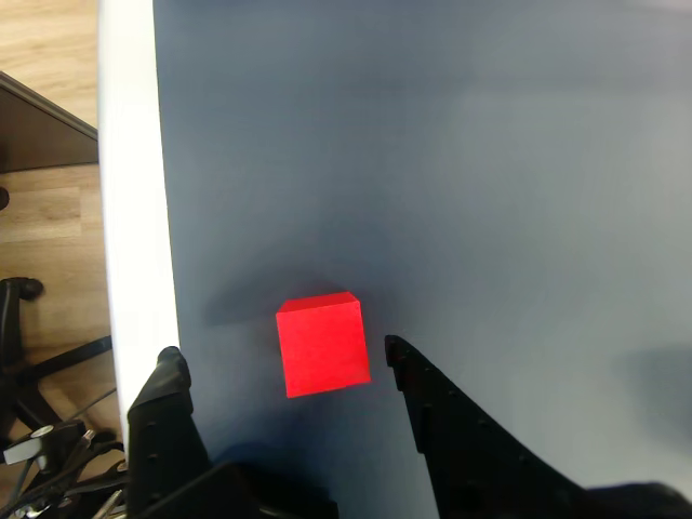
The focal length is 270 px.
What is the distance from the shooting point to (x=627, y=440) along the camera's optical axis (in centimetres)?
18.8

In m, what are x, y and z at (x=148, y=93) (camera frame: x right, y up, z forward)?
(-0.126, 0.110, 0.175)

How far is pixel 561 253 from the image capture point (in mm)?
184

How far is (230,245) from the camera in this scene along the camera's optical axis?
0.579 feet

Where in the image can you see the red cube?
(321, 346)

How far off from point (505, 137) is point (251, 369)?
9.15 inches

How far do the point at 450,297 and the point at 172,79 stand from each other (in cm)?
23.6

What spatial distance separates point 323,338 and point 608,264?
0.679ft

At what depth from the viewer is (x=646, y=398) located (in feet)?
0.61

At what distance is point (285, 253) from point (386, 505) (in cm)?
18.7

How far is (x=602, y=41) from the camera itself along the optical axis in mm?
182

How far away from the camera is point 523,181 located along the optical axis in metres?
0.18

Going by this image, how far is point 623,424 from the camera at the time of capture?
18.8cm

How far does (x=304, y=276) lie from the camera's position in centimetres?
17.9

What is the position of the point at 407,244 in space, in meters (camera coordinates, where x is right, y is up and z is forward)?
(0.047, 0.010, 0.180)
